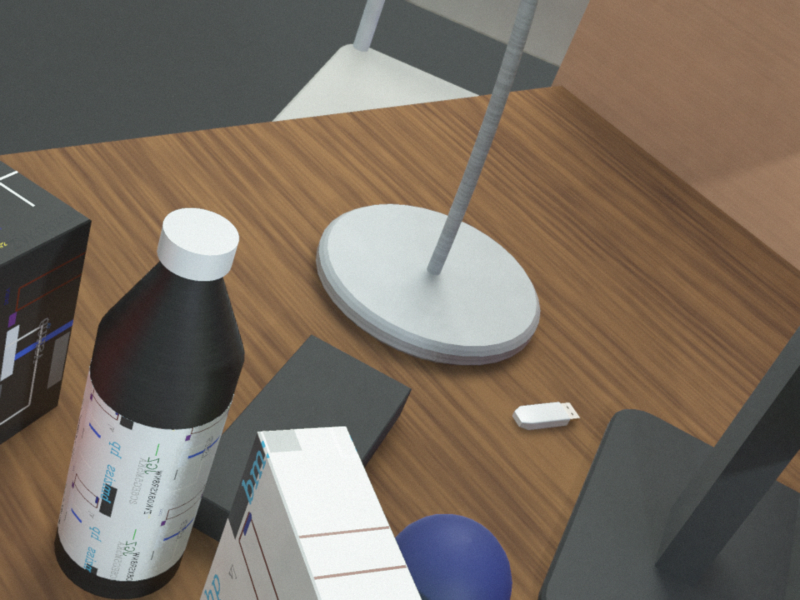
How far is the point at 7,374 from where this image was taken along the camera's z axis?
540mm

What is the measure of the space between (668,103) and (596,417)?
1.462 ft

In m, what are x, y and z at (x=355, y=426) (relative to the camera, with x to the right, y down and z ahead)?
(-0.026, 0.073, 0.632)

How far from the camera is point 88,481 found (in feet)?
1.591

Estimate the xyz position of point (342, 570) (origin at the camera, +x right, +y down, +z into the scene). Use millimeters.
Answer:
(-19, 90, 366)

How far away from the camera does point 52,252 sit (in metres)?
0.515

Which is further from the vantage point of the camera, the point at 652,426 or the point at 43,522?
the point at 652,426

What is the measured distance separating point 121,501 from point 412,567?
0.142m

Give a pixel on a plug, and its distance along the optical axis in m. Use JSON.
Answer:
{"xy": [545, 415], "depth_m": 0.723}

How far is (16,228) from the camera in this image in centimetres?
50.7

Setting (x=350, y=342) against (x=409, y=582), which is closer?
(x=409, y=582)

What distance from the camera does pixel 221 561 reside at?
44.0 centimetres

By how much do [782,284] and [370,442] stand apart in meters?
0.514

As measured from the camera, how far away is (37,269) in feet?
1.681

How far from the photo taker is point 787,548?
27.28 inches

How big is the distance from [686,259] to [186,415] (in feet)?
2.020

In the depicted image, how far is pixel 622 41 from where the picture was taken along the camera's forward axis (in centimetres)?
110.2

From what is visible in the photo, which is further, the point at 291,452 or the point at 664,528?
the point at 664,528
